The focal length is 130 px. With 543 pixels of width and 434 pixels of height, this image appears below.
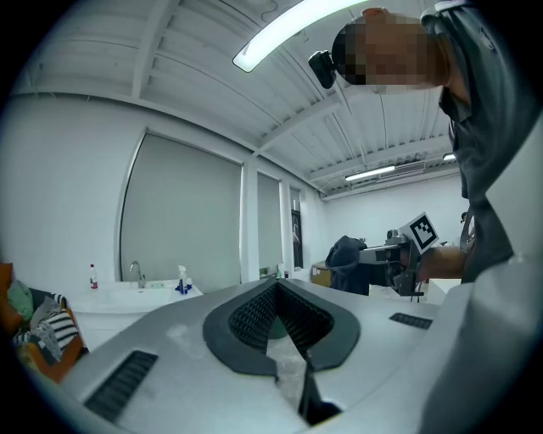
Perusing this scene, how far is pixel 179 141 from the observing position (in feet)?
4.382

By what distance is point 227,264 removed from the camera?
1698 millimetres

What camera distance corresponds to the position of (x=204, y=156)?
5.319ft

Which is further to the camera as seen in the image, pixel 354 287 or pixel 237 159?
pixel 237 159

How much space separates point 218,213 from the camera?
1708 mm

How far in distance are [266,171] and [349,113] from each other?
1.677 metres

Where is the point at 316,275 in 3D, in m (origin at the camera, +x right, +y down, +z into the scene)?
(0.991, 1.382, 2.776)

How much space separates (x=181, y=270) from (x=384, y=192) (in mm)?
4440

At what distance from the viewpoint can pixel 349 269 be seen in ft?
0.715

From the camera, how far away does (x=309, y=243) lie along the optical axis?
3083 millimetres

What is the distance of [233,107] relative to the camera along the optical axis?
1.304m

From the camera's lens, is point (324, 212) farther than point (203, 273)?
Yes

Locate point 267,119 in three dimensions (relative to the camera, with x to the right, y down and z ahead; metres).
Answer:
(-0.086, -1.394, 1.556)

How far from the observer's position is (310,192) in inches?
140.07

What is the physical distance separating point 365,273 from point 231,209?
1.860 m

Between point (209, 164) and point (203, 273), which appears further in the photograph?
point (209, 164)

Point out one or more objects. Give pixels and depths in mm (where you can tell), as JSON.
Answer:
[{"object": "cabinet", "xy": [127, 305]}, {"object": "cloth", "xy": [345, 257], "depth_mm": 229}]

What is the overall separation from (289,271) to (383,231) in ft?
8.968
